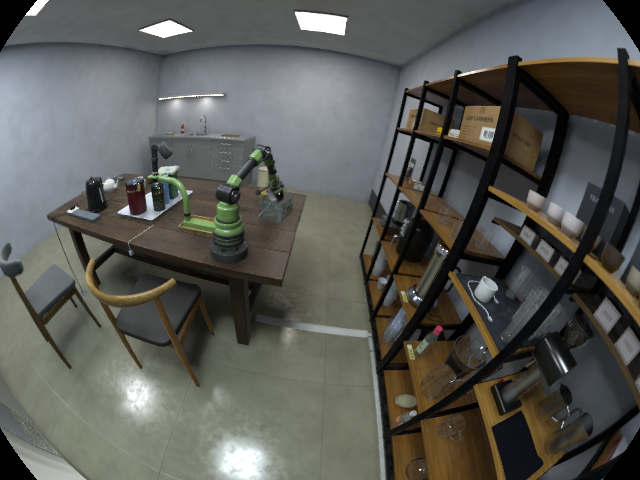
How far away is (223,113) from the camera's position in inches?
135.60

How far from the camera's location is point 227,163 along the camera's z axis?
3382 millimetres

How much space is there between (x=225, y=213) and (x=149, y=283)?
729 millimetres

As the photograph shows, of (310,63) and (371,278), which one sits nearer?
(371,278)

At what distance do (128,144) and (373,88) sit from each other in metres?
4.63

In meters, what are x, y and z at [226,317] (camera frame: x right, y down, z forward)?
(-0.689, 0.571, 1.482)

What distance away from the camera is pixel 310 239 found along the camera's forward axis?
8.739 ft

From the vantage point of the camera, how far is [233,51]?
2.82 m

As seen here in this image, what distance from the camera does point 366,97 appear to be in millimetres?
3258

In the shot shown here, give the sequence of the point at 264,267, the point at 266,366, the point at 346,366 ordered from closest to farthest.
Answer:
the point at 264,267
the point at 266,366
the point at 346,366

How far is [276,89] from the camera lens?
323.9cm

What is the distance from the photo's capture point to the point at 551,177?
573mm

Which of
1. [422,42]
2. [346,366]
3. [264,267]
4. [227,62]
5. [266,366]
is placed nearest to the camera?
[264,267]

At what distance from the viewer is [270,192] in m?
1.30

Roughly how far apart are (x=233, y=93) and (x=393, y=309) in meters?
4.20

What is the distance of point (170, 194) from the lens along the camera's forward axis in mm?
1274

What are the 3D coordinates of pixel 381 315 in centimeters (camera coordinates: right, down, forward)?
(50.0, 61.4, 170.2)

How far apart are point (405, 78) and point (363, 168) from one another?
1.82m

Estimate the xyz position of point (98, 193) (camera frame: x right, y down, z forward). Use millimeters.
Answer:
(-1480, -311, 946)

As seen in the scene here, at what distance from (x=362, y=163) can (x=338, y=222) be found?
4.634ft

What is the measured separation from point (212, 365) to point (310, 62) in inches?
167.86

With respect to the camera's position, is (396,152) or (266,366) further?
(396,152)

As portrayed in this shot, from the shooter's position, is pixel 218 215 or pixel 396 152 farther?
pixel 396 152
